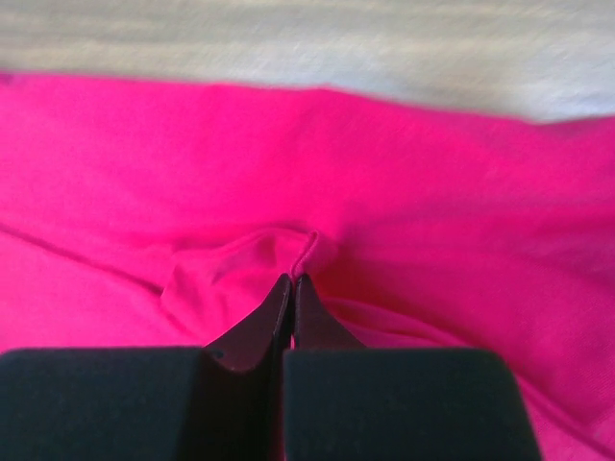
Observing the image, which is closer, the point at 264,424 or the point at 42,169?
the point at 264,424

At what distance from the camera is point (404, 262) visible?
0.510 feet

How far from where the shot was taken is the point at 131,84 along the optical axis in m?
0.199

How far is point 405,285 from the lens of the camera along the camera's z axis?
0.157m

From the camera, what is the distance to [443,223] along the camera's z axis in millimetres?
147

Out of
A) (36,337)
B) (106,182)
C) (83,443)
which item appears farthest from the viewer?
(36,337)

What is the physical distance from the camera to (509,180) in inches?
5.31

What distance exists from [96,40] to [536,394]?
273 mm

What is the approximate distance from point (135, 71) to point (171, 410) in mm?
210

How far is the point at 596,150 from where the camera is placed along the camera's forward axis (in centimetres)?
12.7

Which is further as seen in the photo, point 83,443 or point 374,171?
point 374,171

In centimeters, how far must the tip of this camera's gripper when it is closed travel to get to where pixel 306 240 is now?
2.3

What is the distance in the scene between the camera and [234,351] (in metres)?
0.076

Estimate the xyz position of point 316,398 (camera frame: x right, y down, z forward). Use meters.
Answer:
(0.001, 0.014, 0.032)

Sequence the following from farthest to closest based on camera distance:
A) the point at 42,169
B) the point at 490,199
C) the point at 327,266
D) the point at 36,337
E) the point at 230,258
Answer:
the point at 36,337, the point at 42,169, the point at 230,258, the point at 327,266, the point at 490,199

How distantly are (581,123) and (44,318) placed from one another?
0.346 m

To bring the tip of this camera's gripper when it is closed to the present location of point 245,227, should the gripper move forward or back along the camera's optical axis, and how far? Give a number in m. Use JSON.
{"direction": "forward", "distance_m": 0.038}

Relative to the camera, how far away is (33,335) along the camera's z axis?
290 millimetres

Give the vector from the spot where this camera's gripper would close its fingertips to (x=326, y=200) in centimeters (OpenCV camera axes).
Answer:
(1.3, -3.4, 1.5)

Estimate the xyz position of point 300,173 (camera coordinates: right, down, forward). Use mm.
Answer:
(-4, -26, 168)

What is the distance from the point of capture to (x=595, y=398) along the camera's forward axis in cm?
14.4

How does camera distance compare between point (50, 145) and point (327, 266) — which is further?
point (50, 145)

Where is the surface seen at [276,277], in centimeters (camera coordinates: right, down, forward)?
(-1.6, 2.2, 18.4)

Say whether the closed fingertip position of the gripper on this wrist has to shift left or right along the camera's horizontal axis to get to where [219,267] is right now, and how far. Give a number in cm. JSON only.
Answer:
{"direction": "left", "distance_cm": 4.1}

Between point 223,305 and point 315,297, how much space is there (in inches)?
3.90

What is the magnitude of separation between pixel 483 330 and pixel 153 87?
19.4 cm

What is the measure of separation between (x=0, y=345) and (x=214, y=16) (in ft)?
1.040
